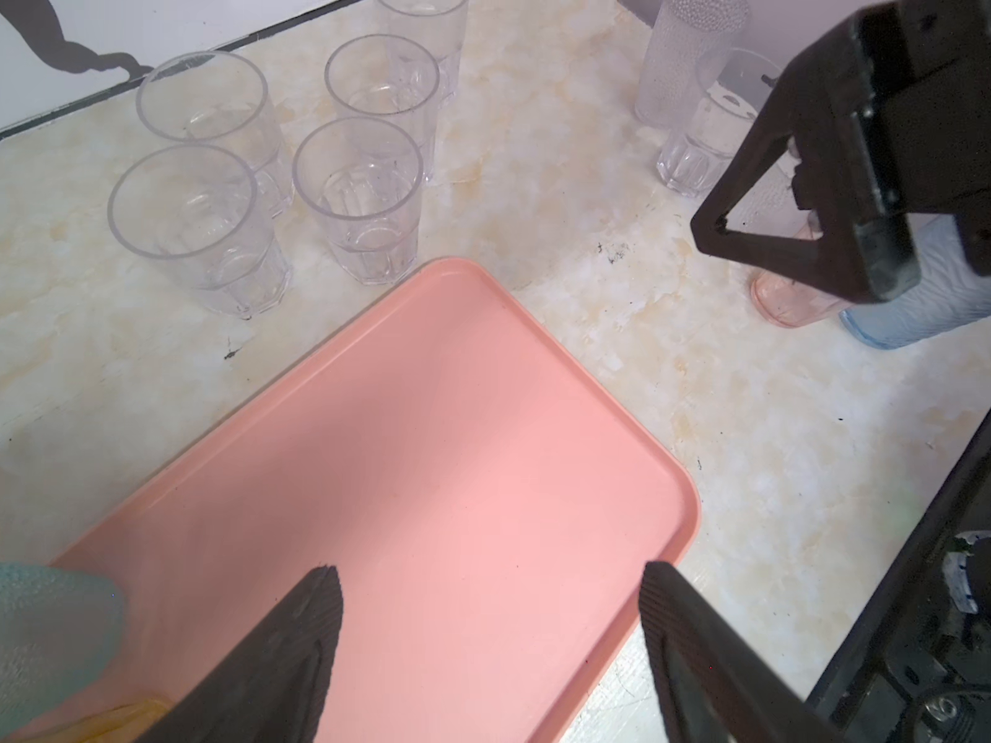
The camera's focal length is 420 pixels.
> what is distance of the tray at (466,417) to the camera
Give it in inches.
12.0 in
> Tell me whether the tray at (466,417) sits left of the fingers. (yes/no)
yes
